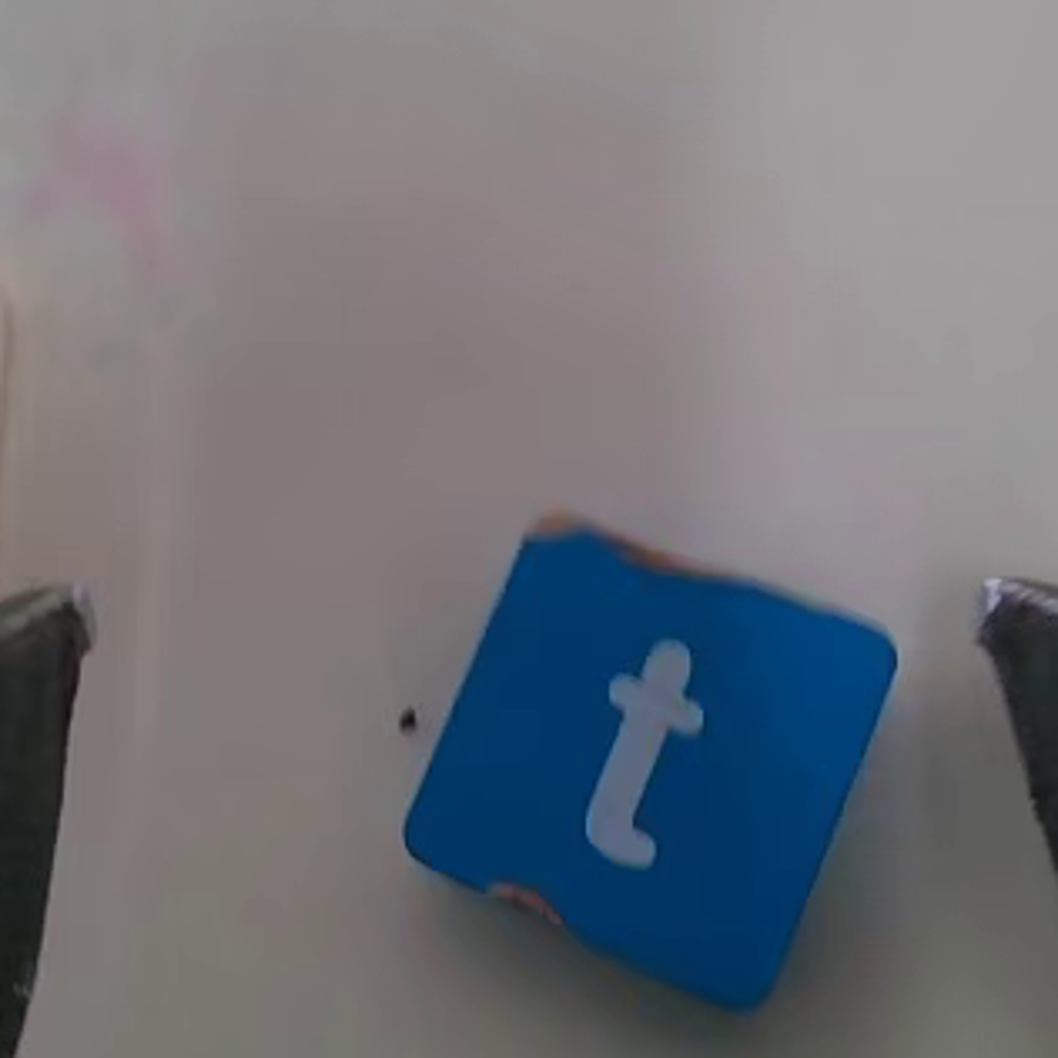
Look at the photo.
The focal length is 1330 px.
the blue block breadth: 1.2 inches.
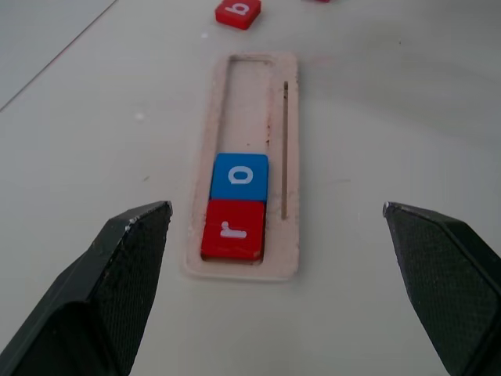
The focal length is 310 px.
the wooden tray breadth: 2.3 inches.
